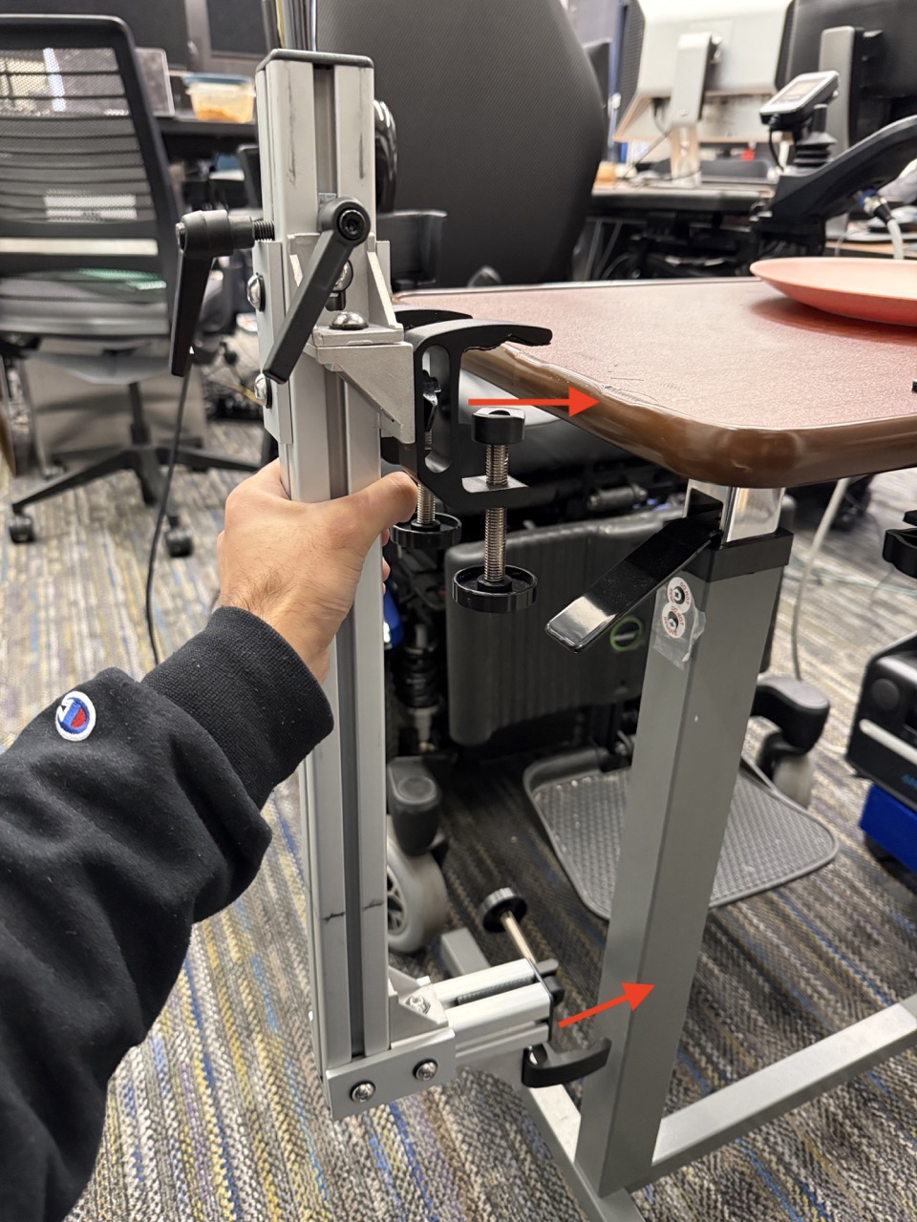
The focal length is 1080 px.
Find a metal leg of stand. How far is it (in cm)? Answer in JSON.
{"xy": [669, 867], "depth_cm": 75.0}
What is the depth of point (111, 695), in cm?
56.8
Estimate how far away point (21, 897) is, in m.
0.52
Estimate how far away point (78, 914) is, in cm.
52.3
